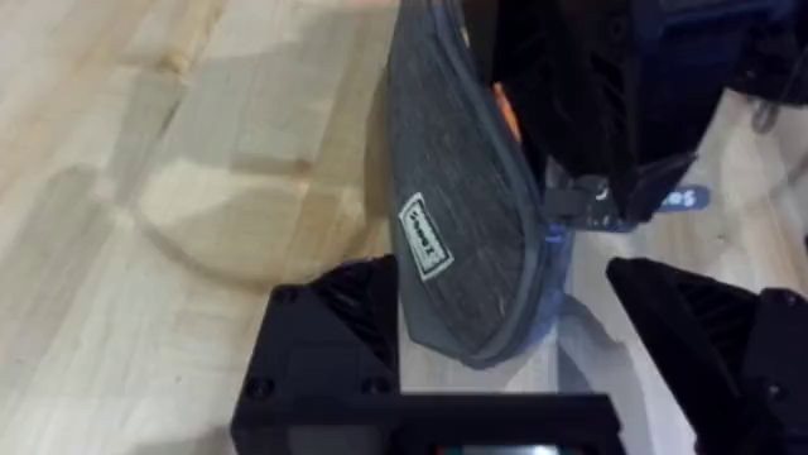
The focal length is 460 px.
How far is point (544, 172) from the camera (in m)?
0.164
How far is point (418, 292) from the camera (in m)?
0.216
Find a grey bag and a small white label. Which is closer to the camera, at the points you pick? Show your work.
Grey bag: pixel (481, 248), depth ~ 18.6 cm
Small white label: pixel (431, 252), depth ~ 20.8 cm
Comparison: 18.6 < 20.8
Closer to the camera: grey bag
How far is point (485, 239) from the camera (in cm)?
18.3
